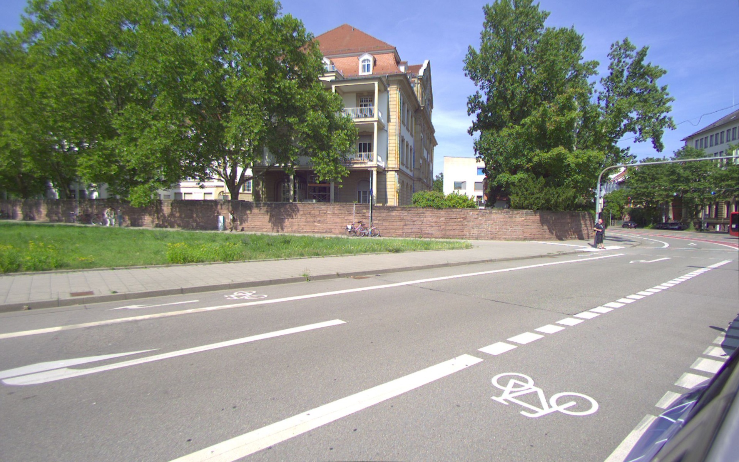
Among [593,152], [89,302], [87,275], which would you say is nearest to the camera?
[89,302]

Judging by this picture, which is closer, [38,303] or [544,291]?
[38,303]

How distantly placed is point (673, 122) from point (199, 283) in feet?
104

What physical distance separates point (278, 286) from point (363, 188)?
3225cm

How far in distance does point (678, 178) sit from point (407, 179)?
197ft

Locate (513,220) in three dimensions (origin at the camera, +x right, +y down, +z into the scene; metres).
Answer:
(11.16, -0.42, 28.69)

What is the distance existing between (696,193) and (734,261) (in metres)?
67.9

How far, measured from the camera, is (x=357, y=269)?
441 inches

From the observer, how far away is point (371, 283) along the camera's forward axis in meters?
9.51

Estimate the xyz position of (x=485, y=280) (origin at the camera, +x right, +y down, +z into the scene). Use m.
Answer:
(3.21, 1.38, 10.12)

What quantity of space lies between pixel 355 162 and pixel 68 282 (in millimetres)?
33787

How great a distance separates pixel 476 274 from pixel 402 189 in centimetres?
3250

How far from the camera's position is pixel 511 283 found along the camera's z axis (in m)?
9.58

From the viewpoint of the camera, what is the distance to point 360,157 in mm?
38260

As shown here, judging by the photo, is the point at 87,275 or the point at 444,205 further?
the point at 444,205

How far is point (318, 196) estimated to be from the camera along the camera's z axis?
1659 inches

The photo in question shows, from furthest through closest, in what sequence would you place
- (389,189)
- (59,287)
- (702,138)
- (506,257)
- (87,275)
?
(702,138), (389,189), (506,257), (87,275), (59,287)

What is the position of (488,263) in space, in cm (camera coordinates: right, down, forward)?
(469, 134, 1448)

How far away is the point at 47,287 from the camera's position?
7.36 m

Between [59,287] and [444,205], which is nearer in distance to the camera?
[59,287]

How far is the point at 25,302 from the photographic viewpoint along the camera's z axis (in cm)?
640

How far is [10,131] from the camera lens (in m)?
28.4

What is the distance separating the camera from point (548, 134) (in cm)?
3022
